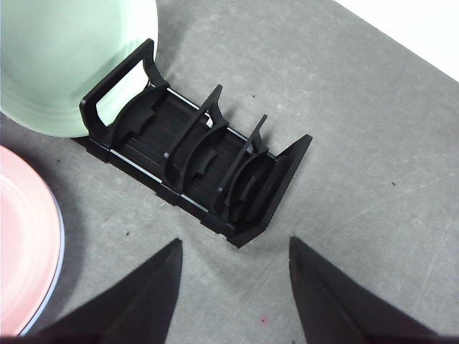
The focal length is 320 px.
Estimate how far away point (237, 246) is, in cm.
34.0
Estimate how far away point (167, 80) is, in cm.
40.6
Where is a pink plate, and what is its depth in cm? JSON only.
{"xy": [32, 227], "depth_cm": 29.1}
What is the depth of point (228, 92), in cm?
42.5
